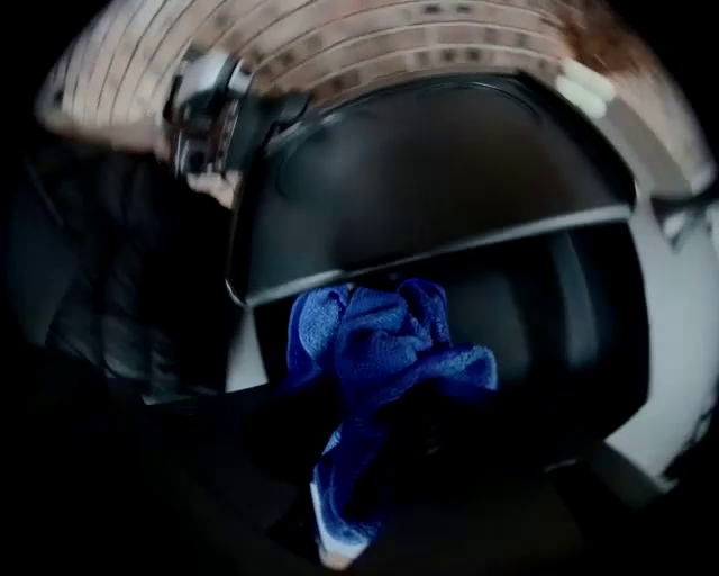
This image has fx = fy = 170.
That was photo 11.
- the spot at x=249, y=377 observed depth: 0.188 metres.
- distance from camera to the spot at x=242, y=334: 0.203 metres.
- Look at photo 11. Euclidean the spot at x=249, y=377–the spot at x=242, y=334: 0.060 metres.
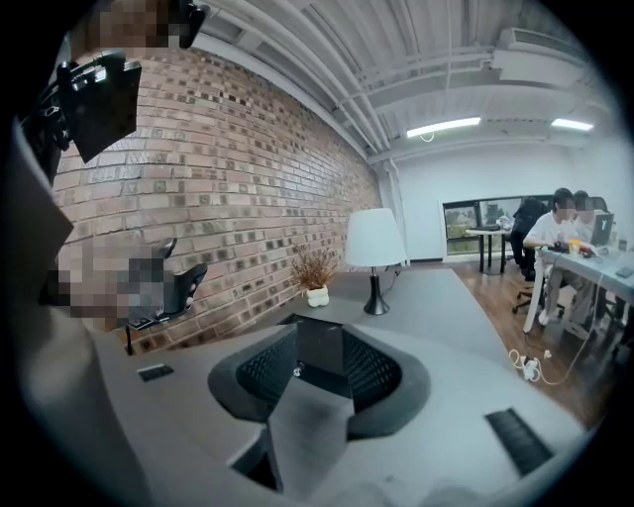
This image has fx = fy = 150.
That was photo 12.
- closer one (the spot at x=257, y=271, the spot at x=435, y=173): The spot at x=257, y=271.
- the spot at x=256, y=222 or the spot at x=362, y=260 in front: The spot at x=362, y=260.
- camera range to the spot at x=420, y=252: 3.075 metres.
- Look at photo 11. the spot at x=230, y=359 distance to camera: 0.208 metres.
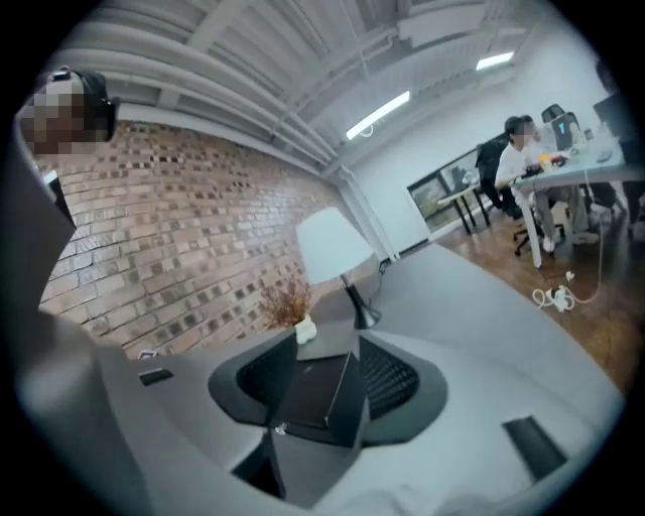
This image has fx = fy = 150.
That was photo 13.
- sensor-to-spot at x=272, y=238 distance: 1.073 metres.
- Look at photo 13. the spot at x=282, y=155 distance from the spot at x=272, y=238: 1.557 metres.
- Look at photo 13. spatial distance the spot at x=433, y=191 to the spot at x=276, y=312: 3.804 metres.
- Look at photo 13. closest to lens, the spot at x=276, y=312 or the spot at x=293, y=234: The spot at x=276, y=312.
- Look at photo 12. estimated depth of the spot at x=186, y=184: 0.459 metres.
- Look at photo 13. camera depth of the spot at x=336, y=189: 3.459 metres.
